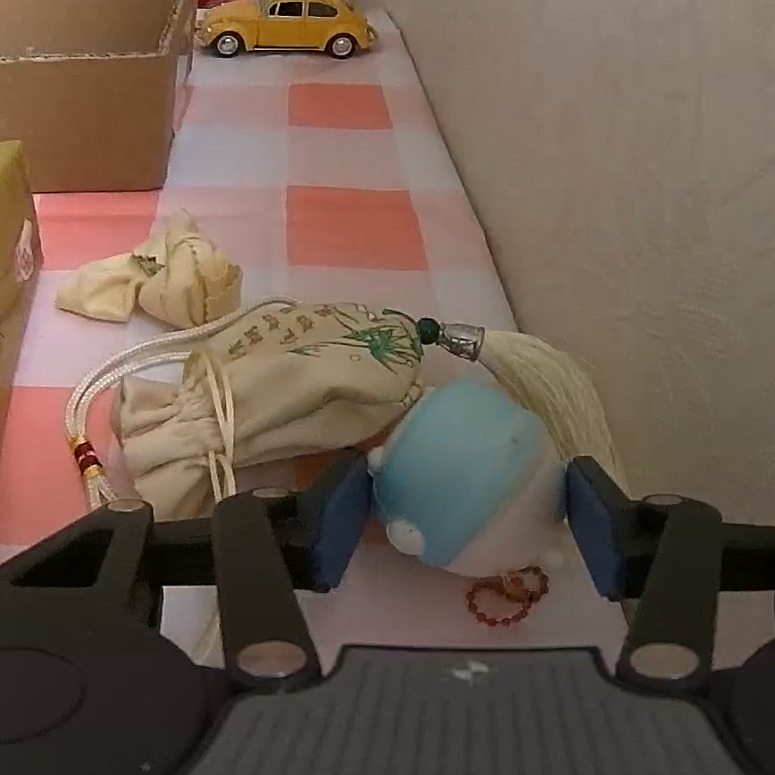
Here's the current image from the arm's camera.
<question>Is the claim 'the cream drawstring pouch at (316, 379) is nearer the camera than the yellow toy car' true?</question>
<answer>Yes</answer>
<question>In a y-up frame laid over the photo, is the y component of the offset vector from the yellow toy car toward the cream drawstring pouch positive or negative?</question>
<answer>Negative</answer>
